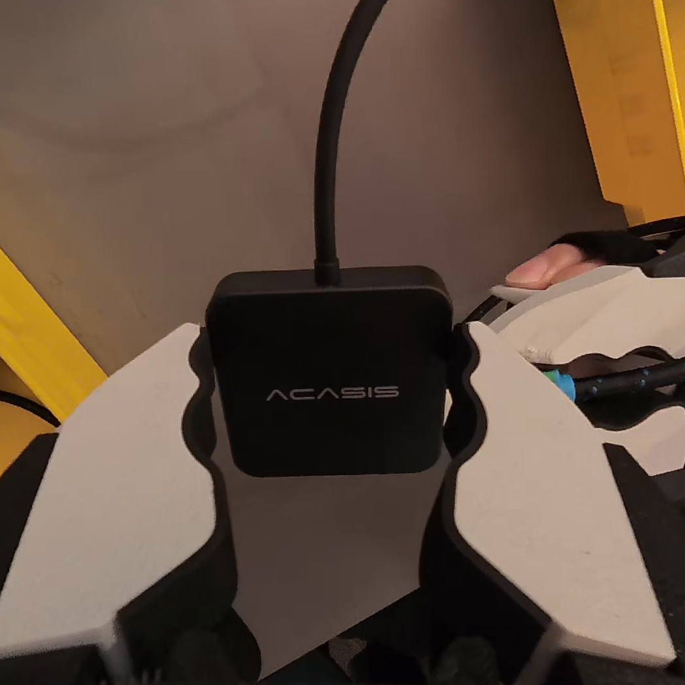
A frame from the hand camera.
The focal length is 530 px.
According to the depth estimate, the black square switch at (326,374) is 13.7 centimeters from the camera.
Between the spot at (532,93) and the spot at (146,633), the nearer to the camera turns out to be the spot at (146,633).
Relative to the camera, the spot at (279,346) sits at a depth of 13.2 centimeters.
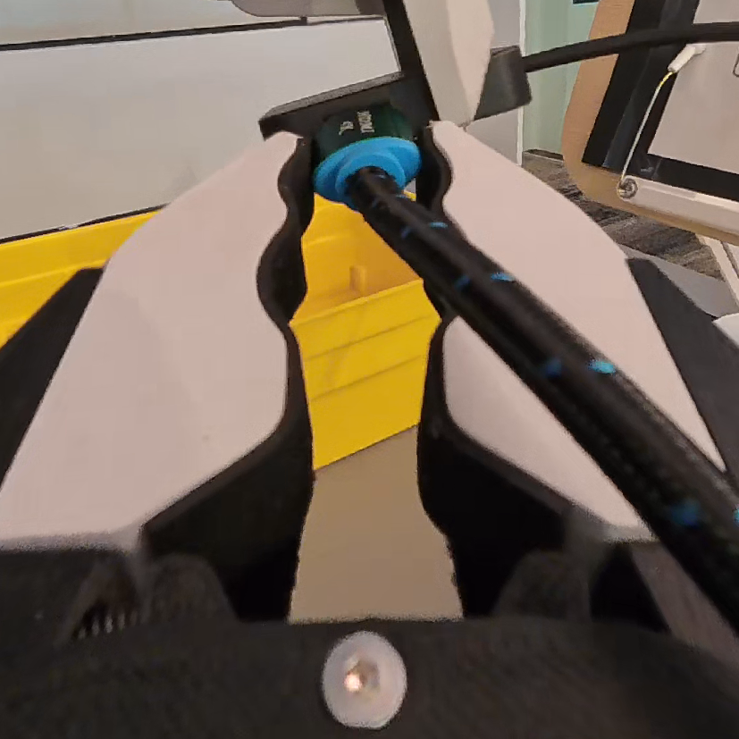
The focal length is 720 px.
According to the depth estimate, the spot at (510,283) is 8.0 centimeters from the camera.
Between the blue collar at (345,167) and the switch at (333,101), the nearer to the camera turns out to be the blue collar.
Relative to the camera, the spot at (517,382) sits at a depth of 8.0 centimeters.
